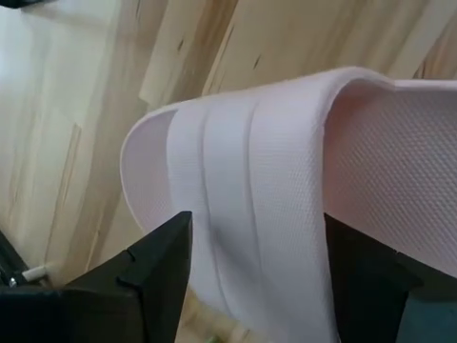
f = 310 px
**gripper cam: up or down to line up with the pink slide?
A) up B) down**
A) up

**Estimate how far from the lens the pink slide is.
A) 4.3 cm B) 10.8 cm C) 6.8 cm**
B) 10.8 cm

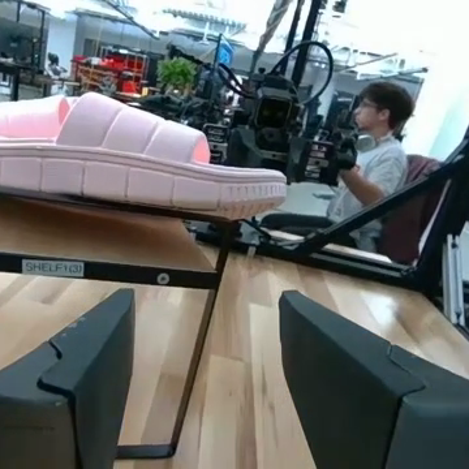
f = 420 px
**gripper cam: up or down to line up with the pink slide?
A) up B) down**
A) up

**Estimate how far from the lens the pink slide is.
A) 22.3 cm B) 32.4 cm C) 15.3 cm D) 10.5 cm**
A) 22.3 cm

